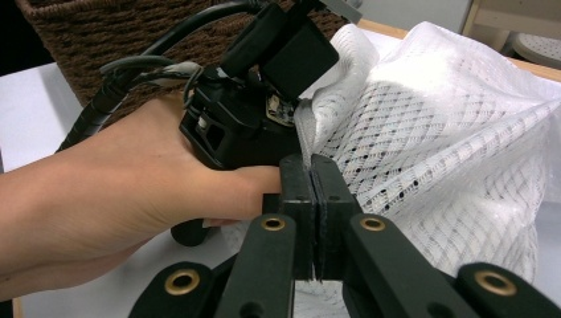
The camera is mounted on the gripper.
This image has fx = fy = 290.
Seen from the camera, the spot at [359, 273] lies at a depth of 6.8cm.
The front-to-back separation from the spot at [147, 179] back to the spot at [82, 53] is 12.7cm.
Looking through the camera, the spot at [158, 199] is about 11.5cm away.
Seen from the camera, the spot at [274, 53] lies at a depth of 11.3cm.
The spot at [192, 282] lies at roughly 5.7cm from the camera.
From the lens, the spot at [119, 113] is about 28.4cm away.
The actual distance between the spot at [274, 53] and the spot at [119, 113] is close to 23.2cm.
